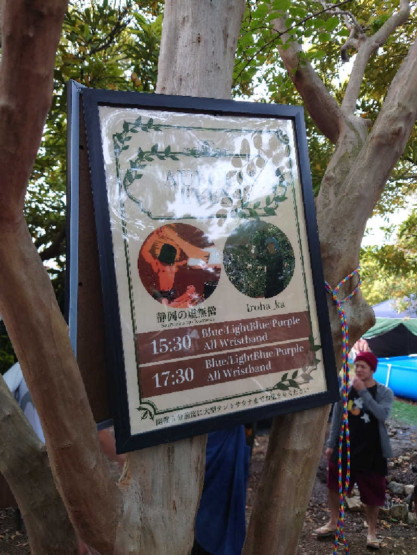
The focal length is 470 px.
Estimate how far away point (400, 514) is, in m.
5.148
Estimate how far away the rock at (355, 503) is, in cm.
539.5
